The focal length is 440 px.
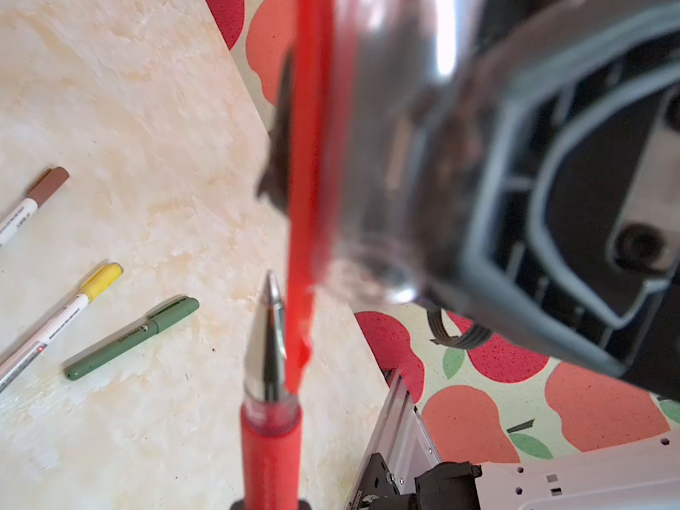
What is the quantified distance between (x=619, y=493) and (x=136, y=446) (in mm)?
373

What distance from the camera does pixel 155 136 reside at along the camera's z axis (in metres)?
0.441

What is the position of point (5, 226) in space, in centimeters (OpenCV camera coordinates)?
(-21.9, -1.8, 25.4)

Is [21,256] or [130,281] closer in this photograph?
[21,256]

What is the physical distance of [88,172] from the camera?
0.343 meters

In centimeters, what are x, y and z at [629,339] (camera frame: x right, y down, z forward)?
(5.4, 1.6, 9.5)

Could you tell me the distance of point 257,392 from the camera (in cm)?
6.6

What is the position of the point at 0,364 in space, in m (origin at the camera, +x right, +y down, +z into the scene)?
(-0.204, 0.061, 0.229)

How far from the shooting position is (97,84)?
393mm

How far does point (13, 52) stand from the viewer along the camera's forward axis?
32.0 centimetres

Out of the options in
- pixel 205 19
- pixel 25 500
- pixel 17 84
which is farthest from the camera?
pixel 205 19

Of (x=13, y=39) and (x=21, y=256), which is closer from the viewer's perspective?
(x=21, y=256)

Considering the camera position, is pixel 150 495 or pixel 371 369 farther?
pixel 371 369

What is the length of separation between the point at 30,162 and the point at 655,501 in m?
0.526

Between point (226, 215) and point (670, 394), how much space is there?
0.458 m

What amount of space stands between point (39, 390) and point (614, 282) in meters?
0.293

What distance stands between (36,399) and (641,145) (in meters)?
0.301

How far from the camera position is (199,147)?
507 mm

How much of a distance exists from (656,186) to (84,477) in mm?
304

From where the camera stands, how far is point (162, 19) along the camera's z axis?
0.545m

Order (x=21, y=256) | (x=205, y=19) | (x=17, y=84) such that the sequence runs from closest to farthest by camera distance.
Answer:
1. (x=21, y=256)
2. (x=17, y=84)
3. (x=205, y=19)

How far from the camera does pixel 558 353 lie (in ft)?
0.254

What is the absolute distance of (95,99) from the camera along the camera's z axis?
38.3 centimetres
